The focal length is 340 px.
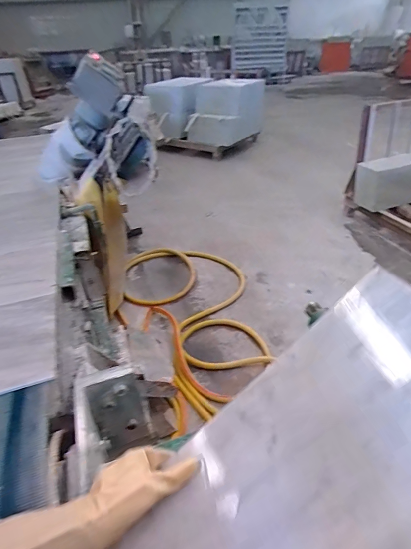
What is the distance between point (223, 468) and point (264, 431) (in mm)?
67

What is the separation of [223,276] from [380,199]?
128.1 cm

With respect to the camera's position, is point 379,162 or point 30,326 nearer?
point 30,326

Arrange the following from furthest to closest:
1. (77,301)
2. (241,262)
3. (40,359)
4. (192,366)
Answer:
(241,262)
(192,366)
(77,301)
(40,359)

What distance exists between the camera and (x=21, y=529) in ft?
1.144

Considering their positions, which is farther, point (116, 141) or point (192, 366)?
point (192, 366)

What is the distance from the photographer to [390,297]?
0.474 metres

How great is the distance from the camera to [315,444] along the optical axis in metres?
0.408

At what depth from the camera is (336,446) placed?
0.399 metres

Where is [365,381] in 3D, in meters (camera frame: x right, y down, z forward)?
(0.202, 0.134, 0.431)

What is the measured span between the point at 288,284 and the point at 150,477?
197.4 cm

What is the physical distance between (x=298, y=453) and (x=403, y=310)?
0.234m

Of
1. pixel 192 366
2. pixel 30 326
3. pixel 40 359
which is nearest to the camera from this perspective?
pixel 40 359

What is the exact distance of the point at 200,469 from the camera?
1.391ft

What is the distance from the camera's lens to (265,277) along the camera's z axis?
2268 mm

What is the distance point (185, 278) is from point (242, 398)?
5.777 feet

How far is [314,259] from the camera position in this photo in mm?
2467

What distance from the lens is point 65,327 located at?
3.357 feet

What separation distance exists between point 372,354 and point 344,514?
0.607ft

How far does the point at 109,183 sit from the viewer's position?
150.7 cm

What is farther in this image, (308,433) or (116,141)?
(116,141)

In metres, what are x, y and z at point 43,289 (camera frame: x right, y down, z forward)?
(-0.457, 0.041, 0.968)

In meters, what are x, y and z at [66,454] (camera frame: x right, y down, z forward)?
(-0.266, 0.343, 0.655)
